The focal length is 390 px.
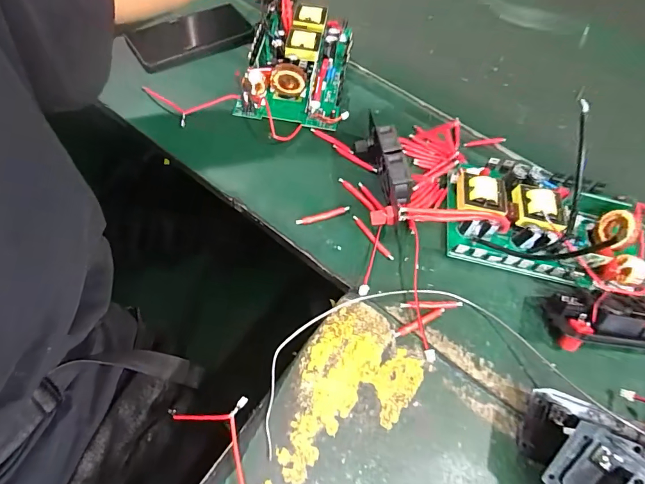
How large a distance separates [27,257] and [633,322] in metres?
0.47

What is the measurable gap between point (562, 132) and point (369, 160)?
0.29 meters

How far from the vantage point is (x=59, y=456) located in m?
0.32

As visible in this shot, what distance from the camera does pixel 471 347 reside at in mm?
377

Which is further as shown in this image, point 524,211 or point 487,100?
point 487,100

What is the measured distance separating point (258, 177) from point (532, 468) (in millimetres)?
355

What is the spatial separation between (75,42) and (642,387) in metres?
0.56

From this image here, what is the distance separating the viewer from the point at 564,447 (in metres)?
0.30

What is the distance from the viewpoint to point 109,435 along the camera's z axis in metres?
0.34

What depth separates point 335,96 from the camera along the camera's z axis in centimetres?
49.9

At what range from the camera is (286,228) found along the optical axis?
0.40m

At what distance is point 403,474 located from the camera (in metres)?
0.32

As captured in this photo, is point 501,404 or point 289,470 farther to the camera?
point 501,404

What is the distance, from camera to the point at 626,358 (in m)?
0.40

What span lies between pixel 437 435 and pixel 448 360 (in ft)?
0.21

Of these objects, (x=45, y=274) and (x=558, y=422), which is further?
(x=558, y=422)

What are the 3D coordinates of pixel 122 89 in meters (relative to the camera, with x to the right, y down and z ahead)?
(-0.244, -0.186, 0.449)

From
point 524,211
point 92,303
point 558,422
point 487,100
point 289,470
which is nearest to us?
point 289,470

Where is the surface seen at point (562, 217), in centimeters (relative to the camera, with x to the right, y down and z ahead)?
(24.0, -2.6, 42.4)

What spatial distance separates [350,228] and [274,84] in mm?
207

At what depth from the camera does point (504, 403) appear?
1.171 feet

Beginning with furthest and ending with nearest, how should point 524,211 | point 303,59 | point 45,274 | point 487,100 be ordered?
1. point 487,100
2. point 303,59
3. point 524,211
4. point 45,274

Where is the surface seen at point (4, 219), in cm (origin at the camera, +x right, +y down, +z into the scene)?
(-17.6, -1.2, 20.0)
